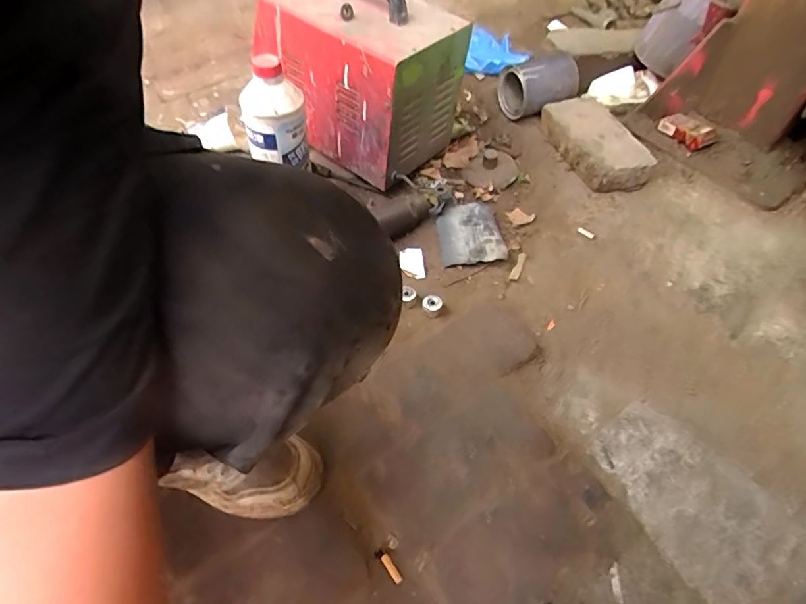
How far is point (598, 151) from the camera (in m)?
0.911
